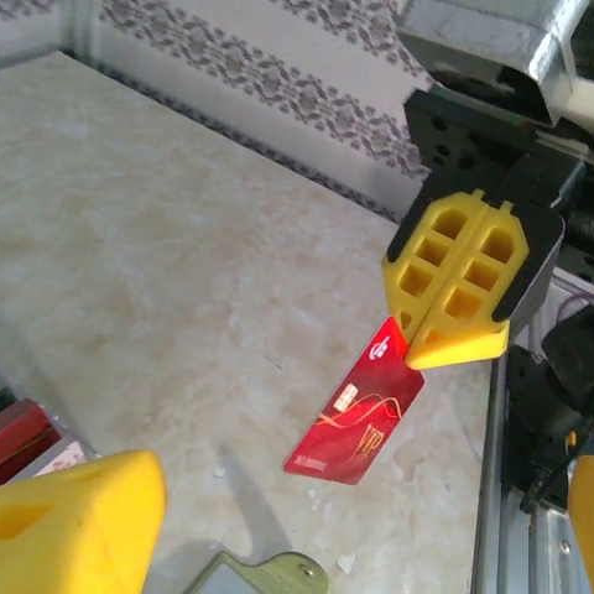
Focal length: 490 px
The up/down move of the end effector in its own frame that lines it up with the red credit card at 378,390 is 3 centimeters down.
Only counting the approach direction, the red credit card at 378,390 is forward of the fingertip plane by 7 centimeters.
